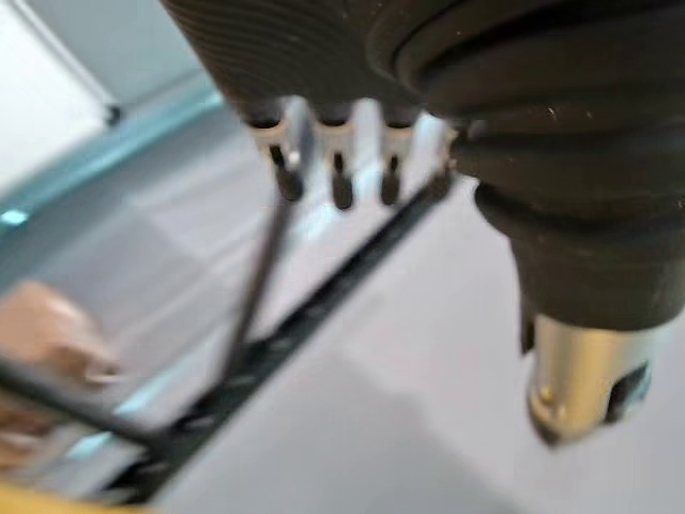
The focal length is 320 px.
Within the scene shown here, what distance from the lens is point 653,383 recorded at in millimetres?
359

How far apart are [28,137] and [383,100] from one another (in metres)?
1.58

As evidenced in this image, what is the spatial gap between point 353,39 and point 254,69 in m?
0.03

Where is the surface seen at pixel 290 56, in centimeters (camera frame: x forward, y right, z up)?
(7.3, -1.4, 4.8)

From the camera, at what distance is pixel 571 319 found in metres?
0.09

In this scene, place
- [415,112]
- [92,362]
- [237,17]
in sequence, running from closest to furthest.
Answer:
[237,17] → [415,112] → [92,362]

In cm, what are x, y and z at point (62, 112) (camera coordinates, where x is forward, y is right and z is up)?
(114.3, -104.1, 55.2)

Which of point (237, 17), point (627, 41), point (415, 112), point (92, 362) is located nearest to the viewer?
point (627, 41)

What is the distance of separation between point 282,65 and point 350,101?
20mm

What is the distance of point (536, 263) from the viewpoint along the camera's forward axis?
70mm

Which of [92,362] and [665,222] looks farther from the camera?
[92,362]

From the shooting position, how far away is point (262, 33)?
69 mm

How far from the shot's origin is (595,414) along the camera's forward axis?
109 mm

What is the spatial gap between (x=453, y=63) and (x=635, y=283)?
0.06 m

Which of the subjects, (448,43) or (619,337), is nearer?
(448,43)

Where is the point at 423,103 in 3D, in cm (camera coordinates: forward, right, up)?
(7.3, 1.6, 3.7)

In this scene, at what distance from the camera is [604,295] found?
0.07 meters

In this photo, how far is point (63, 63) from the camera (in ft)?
3.59

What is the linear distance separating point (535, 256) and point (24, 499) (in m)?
0.25

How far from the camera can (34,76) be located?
105.0 cm

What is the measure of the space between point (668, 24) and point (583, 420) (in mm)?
117

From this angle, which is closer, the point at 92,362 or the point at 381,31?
the point at 381,31

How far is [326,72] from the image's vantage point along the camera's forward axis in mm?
77
